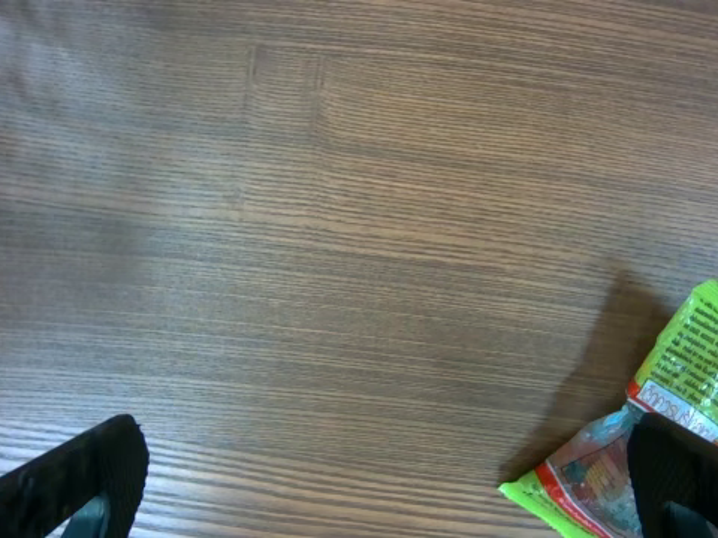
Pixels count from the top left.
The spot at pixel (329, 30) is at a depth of 25.8cm.
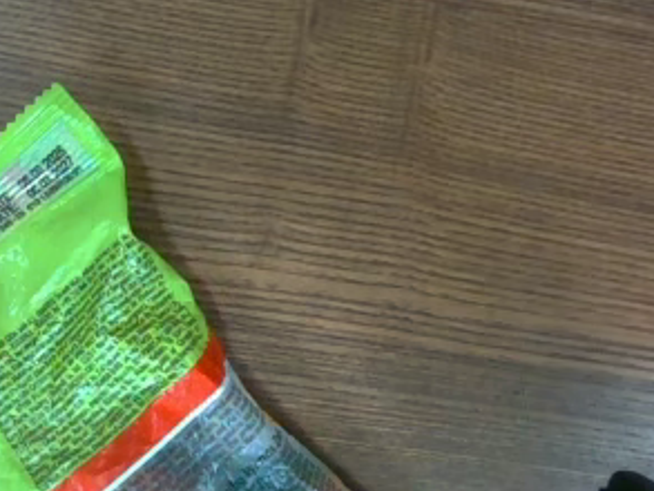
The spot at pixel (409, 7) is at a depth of 22.2cm.
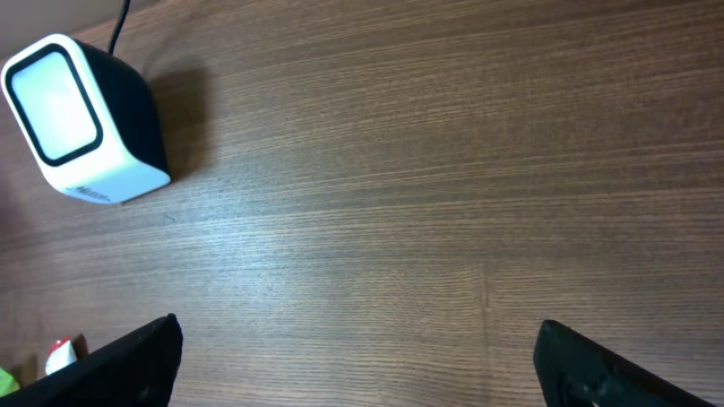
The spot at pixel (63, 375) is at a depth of 6.3cm.
